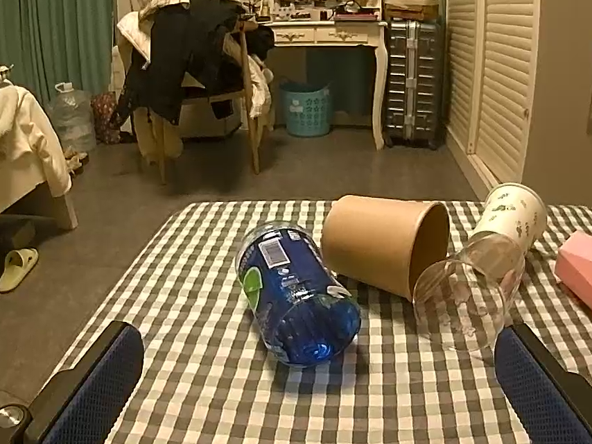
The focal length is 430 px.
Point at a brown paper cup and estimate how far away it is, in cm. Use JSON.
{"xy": [374, 241], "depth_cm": 32.8}
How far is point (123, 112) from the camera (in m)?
1.793
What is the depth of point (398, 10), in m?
2.093
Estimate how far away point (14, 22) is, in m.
2.591
